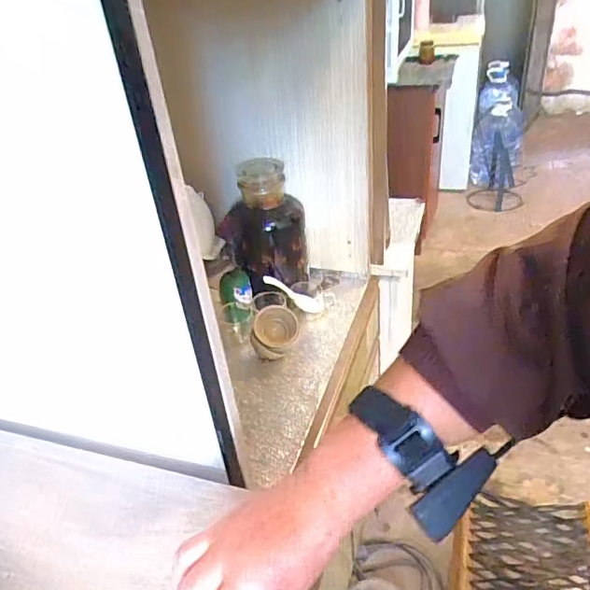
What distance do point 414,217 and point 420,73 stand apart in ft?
4.43

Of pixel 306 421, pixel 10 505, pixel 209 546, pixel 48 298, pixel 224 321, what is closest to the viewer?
pixel 209 546

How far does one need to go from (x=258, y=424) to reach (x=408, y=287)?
52.3cm

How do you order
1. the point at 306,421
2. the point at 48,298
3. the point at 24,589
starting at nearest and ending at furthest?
the point at 24,589, the point at 48,298, the point at 306,421

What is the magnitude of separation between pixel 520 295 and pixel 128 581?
1.254 ft

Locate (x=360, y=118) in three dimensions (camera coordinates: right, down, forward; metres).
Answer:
(0.158, -0.426, 1.263)

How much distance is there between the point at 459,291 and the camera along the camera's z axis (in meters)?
0.37

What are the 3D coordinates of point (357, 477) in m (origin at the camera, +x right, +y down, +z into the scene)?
(0.042, 0.123, 0.353)

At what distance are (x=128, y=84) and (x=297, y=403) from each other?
0.60 meters

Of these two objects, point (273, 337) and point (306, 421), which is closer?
point (306, 421)

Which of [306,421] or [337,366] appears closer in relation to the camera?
[306,421]

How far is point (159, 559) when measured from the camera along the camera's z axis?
44.4 cm

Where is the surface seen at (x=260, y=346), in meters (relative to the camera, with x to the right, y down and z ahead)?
(-0.057, 0.087, 0.884)

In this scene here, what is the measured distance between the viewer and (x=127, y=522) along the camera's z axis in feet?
1.57

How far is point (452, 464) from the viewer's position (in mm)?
366

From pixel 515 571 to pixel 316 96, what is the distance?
3.174 ft

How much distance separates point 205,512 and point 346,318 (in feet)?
1.88

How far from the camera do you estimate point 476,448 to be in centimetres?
36.9

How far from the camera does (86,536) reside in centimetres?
47.2

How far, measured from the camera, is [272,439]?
76.8 cm

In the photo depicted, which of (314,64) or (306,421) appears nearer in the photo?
(306,421)

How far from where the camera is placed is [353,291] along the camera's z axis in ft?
3.48

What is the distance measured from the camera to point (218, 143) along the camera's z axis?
3.521 feet
